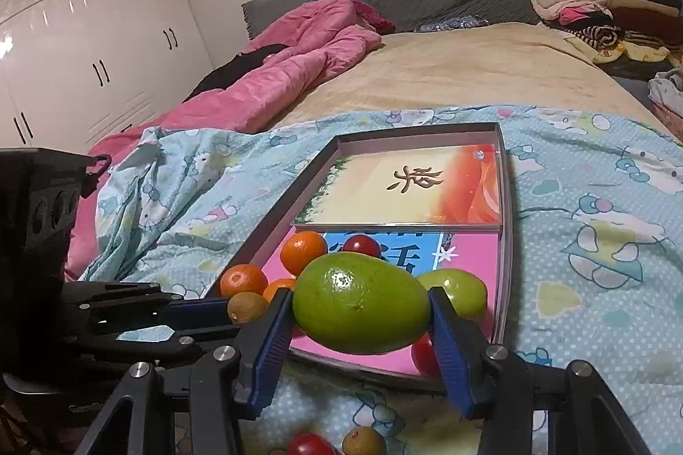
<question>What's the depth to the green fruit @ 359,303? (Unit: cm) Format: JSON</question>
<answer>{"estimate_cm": 9.6}</answer>
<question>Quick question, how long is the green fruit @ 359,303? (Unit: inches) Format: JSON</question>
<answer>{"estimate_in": 2.0}</answer>
